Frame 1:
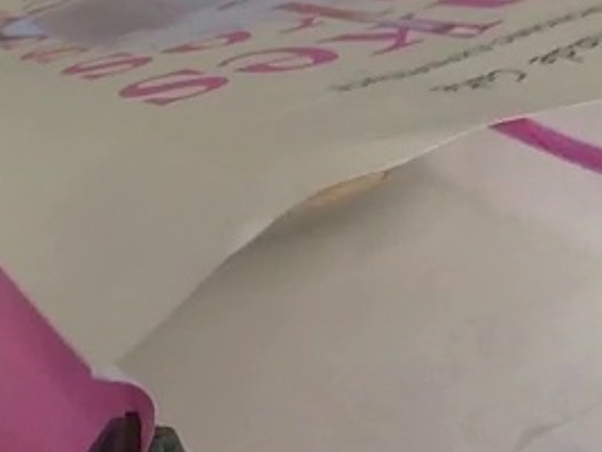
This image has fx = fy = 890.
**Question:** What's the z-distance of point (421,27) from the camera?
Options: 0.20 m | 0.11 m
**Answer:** 0.20 m

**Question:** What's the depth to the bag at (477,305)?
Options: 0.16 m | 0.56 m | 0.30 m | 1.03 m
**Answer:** 0.30 m

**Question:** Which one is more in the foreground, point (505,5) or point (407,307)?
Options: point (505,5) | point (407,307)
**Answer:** point (505,5)

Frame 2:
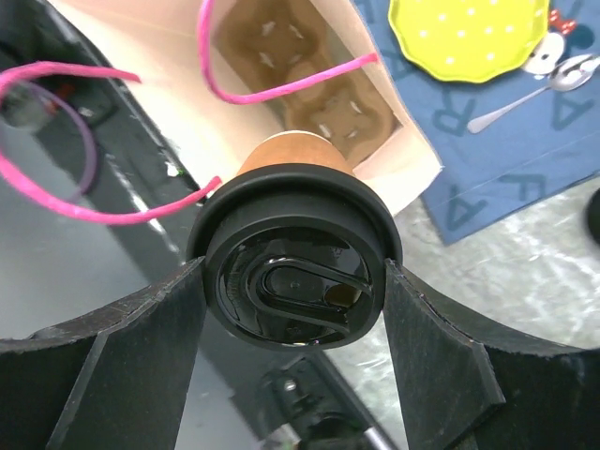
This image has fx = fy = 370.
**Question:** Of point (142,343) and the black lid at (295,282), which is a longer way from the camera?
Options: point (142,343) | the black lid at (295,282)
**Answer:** the black lid at (295,282)

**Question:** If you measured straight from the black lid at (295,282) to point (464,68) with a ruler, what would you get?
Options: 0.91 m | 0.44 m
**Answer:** 0.44 m

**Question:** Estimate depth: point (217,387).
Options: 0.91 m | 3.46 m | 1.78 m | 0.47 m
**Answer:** 0.47 m

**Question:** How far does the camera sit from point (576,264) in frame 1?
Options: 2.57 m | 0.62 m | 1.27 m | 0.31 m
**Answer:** 0.31 m

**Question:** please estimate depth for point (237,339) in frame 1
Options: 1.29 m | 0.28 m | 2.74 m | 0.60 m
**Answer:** 0.28 m

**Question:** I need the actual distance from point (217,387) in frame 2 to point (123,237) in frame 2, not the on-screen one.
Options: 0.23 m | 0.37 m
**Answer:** 0.23 m

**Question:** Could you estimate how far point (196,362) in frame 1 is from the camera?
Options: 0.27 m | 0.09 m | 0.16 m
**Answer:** 0.27 m

